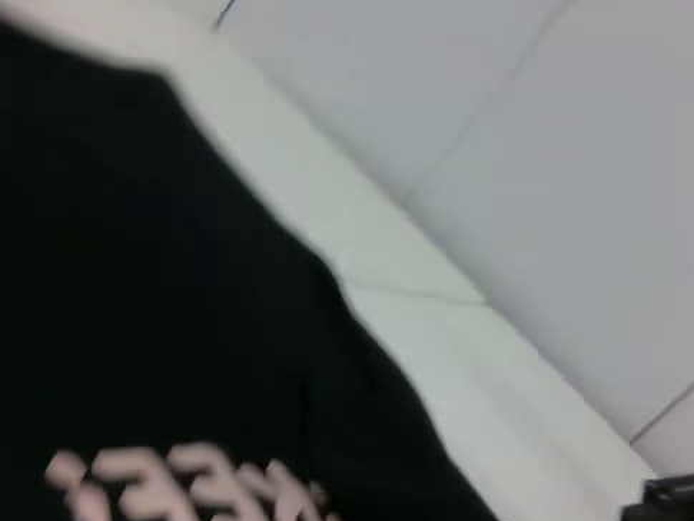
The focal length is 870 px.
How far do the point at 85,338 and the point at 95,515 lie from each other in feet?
0.339

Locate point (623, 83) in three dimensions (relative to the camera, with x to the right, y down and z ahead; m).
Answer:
(0.257, -0.166, 0.839)

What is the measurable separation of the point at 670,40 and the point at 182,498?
0.674 metres

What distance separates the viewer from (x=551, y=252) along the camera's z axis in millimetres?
863

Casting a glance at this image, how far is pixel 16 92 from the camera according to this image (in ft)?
1.787

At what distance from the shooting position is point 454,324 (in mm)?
754

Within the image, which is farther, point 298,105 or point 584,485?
point 298,105

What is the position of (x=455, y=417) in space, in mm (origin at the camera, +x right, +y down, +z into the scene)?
(73, 105, 589)

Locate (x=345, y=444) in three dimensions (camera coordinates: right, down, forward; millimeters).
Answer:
(-1, 93, 439)

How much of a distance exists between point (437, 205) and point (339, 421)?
50.7cm

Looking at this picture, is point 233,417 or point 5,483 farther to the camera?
point 233,417

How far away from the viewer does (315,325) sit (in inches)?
21.12

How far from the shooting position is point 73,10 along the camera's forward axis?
78.7 centimetres

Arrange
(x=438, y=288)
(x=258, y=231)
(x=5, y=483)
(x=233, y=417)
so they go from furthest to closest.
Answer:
(x=438, y=288) → (x=258, y=231) → (x=233, y=417) → (x=5, y=483)

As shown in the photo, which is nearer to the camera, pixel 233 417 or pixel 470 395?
pixel 233 417

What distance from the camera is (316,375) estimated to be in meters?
0.482

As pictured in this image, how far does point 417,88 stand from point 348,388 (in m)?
0.533

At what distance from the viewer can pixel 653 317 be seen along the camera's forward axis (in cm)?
80.9

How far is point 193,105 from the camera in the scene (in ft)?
2.577

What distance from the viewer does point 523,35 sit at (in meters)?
0.893

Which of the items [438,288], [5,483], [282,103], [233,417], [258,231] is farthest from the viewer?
[282,103]

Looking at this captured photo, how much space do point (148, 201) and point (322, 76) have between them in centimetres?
51.9

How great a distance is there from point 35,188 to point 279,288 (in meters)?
0.165
